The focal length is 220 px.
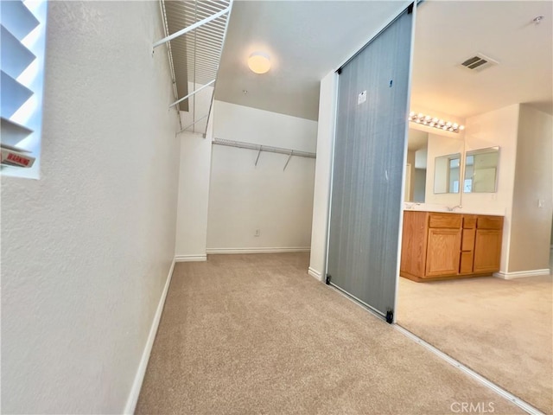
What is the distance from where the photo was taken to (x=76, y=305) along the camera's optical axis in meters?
0.45

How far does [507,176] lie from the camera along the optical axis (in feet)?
10.0

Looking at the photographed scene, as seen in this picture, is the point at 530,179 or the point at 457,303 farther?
the point at 530,179

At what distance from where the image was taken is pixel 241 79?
8.95 feet

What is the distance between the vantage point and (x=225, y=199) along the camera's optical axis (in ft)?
11.6

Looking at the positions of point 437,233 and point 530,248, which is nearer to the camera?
point 437,233

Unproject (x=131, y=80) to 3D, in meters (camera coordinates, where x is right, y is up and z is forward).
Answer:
(-0.48, 0.42, 0.73)

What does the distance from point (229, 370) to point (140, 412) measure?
387 mm

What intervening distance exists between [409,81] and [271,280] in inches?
86.1

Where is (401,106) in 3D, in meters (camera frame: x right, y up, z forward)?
(0.95, 0.77, 1.66)

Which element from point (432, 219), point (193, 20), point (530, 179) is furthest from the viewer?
point (530, 179)

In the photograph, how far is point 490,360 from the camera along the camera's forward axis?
4.21 ft

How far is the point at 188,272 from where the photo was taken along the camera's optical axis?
8.25 ft

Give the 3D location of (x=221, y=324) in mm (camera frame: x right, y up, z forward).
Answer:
(-380, -811, 1506)

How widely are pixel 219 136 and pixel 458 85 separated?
319 centimetres

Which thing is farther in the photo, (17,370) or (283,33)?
(283,33)

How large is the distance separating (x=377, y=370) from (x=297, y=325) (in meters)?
0.55

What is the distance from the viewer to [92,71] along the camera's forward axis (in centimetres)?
48

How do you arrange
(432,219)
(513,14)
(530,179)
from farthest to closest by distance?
(530,179)
(432,219)
(513,14)

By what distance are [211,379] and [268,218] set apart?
2.84 meters

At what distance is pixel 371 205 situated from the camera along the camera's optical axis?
74.4 inches

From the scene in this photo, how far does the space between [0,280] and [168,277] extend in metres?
2.11

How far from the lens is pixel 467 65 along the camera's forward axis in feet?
7.29
